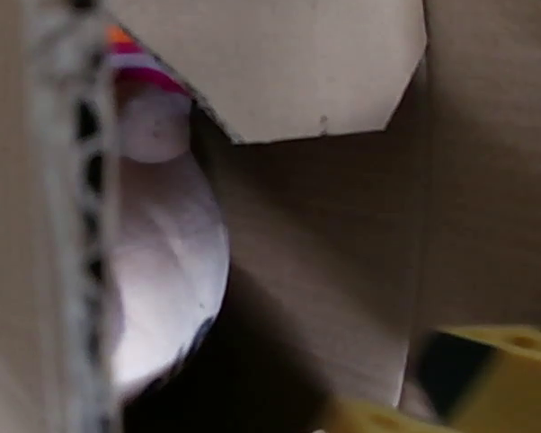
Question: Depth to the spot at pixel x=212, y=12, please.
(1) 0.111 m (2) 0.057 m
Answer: (1)

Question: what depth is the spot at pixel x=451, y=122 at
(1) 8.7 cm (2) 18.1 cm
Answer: (2)

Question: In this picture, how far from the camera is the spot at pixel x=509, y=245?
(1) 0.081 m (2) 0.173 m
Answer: (2)

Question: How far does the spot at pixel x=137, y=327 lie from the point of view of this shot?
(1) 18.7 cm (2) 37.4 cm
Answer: (1)

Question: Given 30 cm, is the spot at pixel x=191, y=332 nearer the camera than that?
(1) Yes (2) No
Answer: (1)

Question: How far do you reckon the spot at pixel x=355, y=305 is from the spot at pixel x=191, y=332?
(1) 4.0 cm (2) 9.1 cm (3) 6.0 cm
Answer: (3)

